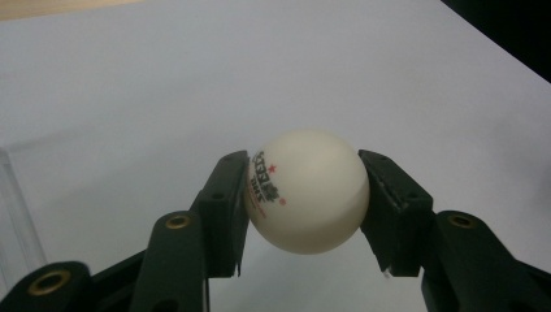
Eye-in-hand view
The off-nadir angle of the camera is 34 degrees.
